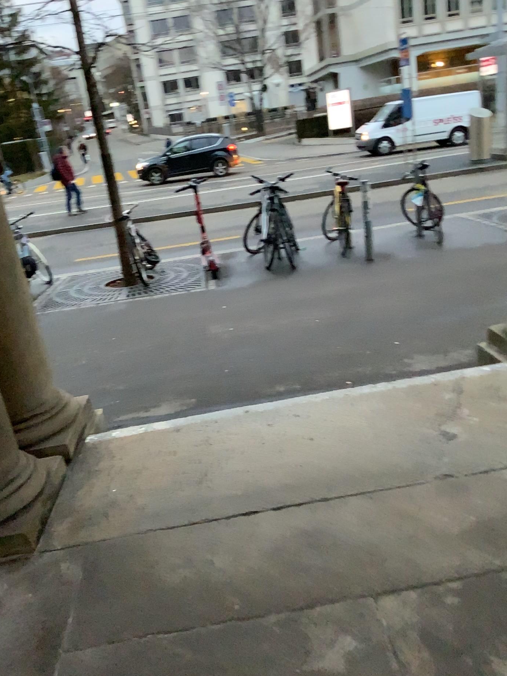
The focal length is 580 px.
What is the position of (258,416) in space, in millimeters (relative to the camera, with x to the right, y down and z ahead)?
(25, 413, 3067)

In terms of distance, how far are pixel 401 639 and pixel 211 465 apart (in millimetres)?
1221

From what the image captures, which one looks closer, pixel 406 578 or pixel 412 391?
pixel 406 578

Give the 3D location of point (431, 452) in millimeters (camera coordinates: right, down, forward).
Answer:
(764, 490, 2502)

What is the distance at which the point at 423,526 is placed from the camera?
6.80 ft

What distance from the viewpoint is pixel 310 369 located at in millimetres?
4084

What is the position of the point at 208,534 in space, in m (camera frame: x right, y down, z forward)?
(-0.17, 0.74, 2.21)

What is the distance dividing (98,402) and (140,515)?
1728mm

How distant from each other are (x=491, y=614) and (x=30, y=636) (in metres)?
1.42

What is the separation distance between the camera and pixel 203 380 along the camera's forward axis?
4141 millimetres

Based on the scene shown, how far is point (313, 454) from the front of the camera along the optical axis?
8.63 ft

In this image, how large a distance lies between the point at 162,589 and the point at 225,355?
2.67m

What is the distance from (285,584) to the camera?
1910 millimetres

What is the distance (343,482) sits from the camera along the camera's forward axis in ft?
7.85

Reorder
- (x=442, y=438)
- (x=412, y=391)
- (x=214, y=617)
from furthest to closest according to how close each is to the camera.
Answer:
1. (x=412, y=391)
2. (x=442, y=438)
3. (x=214, y=617)

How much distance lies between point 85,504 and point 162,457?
1.43 feet

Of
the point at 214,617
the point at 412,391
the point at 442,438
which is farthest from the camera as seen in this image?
the point at 412,391

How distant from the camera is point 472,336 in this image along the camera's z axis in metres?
4.25

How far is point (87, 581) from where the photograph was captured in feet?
6.76

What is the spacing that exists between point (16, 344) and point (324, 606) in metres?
1.88

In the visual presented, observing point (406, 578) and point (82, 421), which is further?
point (82, 421)

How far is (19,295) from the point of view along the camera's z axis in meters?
2.80
